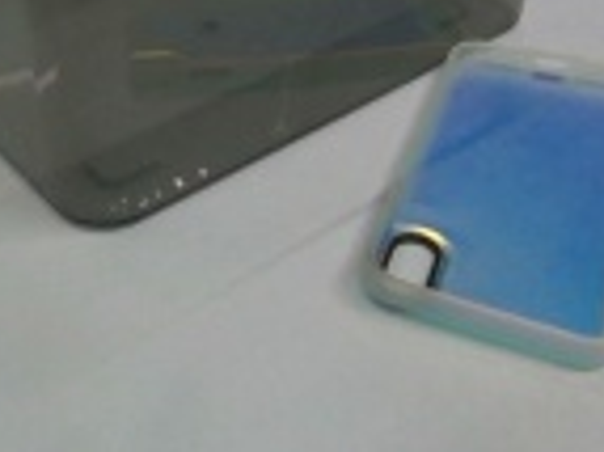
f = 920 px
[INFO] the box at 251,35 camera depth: 287 millimetres
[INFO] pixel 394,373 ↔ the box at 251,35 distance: 111 millimetres
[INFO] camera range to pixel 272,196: 312 millimetres
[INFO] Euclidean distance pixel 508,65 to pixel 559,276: 117 millimetres
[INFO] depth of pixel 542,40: 394 millimetres
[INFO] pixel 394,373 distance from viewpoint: 261 millimetres
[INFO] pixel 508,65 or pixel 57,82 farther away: Pixel 508,65
